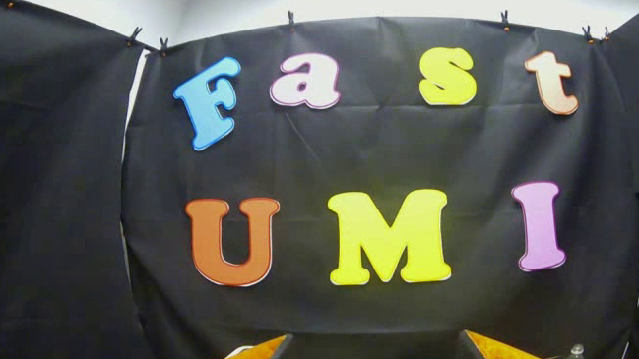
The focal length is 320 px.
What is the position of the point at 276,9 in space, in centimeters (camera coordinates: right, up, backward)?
(-22.3, 82.1, -115.9)

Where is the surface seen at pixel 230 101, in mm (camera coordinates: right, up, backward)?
(-293, 284, -966)

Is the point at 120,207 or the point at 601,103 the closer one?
the point at 601,103

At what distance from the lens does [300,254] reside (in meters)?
0.838

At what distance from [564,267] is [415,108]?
0.692 meters

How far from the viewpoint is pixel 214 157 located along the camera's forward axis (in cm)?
94.2

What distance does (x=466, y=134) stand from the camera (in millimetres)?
828

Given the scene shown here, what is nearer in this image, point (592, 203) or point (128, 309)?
point (592, 203)

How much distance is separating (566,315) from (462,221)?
0.471 m

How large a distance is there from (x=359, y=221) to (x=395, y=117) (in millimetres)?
354

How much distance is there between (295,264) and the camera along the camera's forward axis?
83.4cm

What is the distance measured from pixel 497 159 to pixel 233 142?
0.779 meters

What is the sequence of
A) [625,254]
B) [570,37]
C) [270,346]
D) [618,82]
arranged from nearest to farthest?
[270,346] < [625,254] < [618,82] < [570,37]

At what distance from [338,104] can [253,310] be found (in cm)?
72.4

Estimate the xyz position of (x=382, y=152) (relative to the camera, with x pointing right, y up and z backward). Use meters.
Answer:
(0.174, 0.086, -0.862)

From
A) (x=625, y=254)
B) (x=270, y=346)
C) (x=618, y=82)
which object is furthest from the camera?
(x=618, y=82)

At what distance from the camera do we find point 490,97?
831 mm

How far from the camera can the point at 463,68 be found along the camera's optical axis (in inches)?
34.07

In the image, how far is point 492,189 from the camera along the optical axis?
0.770 meters

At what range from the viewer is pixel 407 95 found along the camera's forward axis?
0.883m

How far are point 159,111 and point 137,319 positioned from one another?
31.82 inches

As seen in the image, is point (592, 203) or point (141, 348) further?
point (141, 348)

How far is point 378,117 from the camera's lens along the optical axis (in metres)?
0.882
